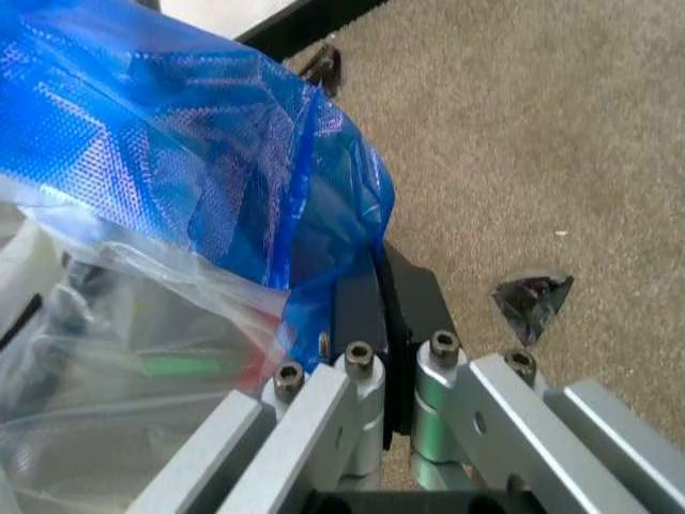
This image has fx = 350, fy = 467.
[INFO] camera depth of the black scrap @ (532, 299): 29.4 centimetres.
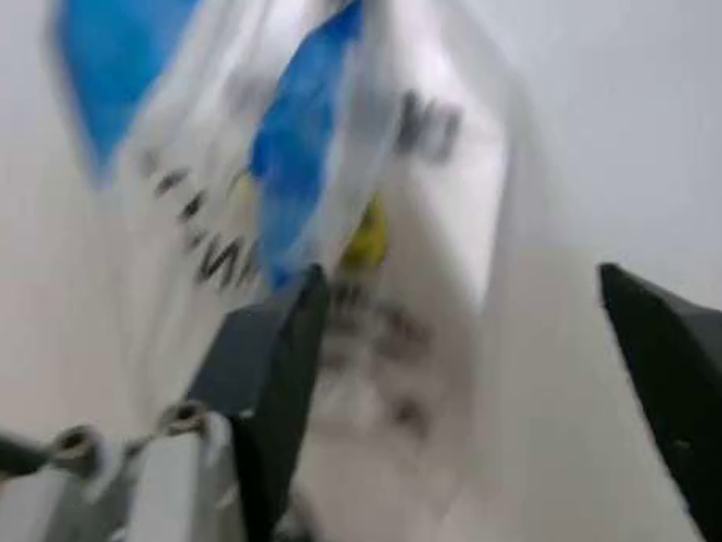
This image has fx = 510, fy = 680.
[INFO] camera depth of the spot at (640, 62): 39.7 centimetres.
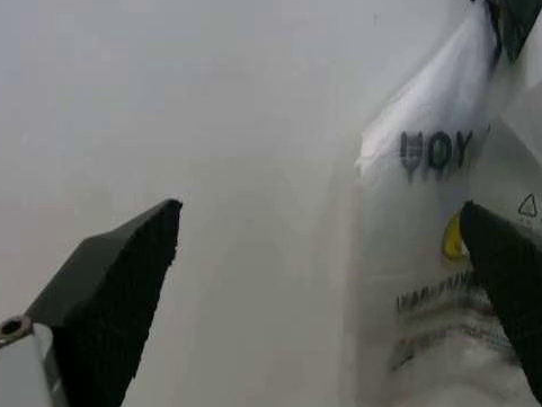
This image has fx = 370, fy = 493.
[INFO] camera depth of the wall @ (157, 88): 42.6 centimetres.
